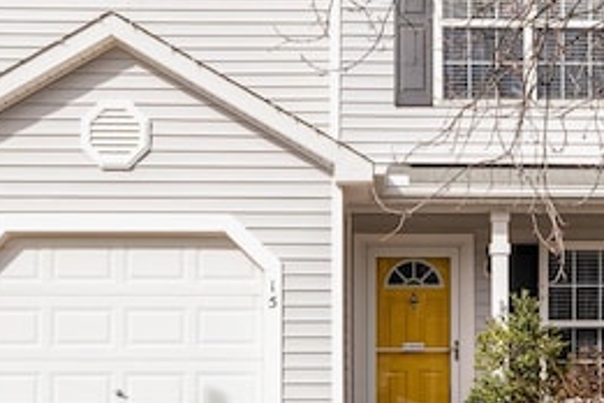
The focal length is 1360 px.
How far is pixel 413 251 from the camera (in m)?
13.7

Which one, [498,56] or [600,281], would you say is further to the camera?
[600,281]

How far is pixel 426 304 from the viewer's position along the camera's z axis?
44.8 ft

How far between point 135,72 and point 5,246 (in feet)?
6.07

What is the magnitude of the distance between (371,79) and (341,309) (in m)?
2.53

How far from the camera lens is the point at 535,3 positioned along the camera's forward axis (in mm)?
8013

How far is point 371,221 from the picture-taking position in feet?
44.3

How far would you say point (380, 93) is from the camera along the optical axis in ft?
42.9

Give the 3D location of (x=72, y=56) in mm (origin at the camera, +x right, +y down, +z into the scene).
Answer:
(-1898, -1210, 11585)

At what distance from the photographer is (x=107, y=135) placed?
1180 cm

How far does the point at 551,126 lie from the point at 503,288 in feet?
5.50

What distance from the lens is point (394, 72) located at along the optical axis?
13082 millimetres

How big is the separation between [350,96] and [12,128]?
10.5ft

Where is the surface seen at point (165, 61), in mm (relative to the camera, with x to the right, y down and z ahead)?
(-1140, -1180, 11598)

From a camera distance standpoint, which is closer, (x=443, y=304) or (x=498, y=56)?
(x=498, y=56)

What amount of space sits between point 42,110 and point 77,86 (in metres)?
0.35

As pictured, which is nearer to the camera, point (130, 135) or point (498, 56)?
point (498, 56)

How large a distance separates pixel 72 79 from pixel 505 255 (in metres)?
4.21

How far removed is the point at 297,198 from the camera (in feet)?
38.7

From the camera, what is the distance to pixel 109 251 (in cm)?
1199

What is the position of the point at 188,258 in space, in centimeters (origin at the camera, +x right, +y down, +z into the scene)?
(-97, 49, 1196)
